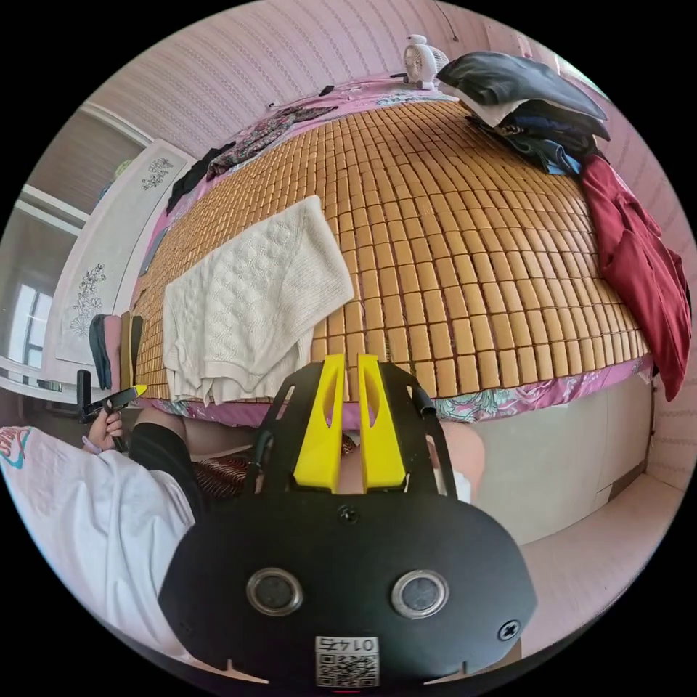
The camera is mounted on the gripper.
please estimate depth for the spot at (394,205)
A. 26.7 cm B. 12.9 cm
A
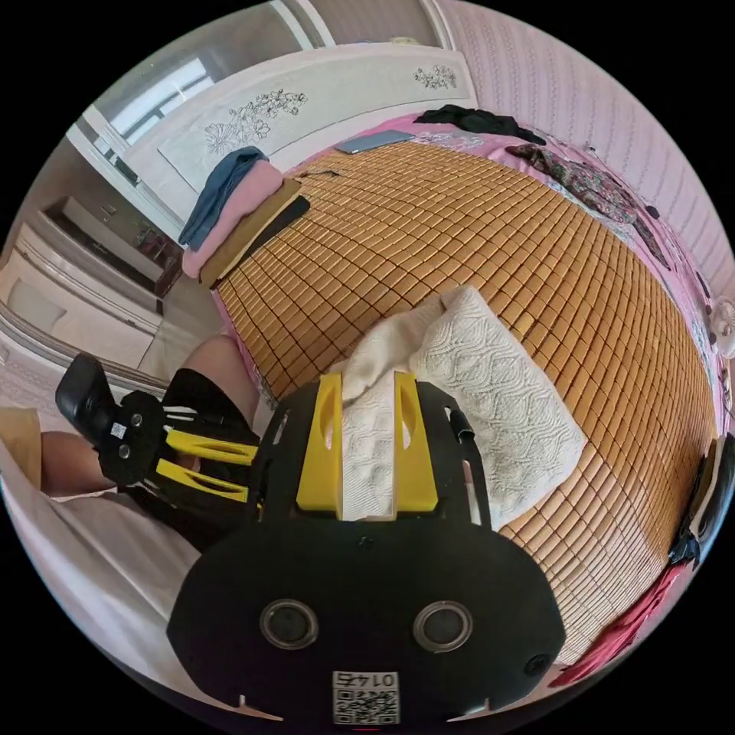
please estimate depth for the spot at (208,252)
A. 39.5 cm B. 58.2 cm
A
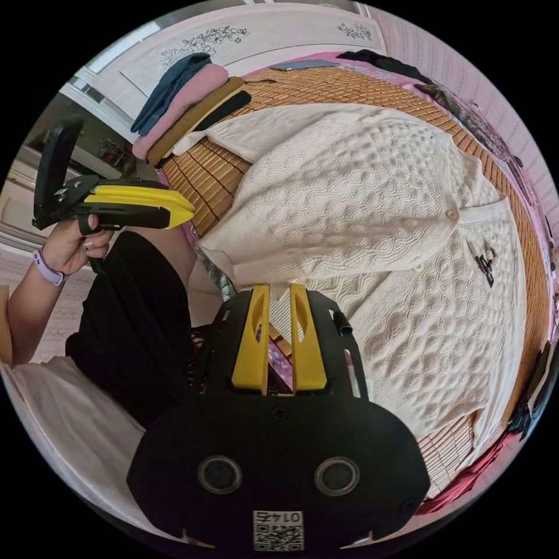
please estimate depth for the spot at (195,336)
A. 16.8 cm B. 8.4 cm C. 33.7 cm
C
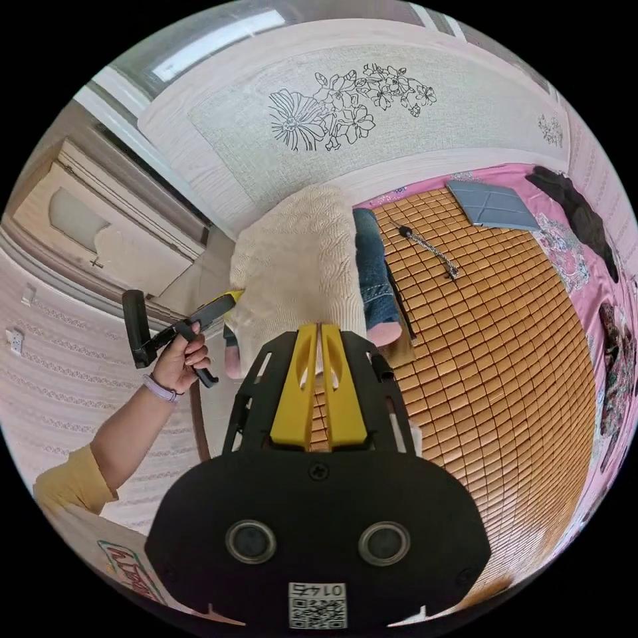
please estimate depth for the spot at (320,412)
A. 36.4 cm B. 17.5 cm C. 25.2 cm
A
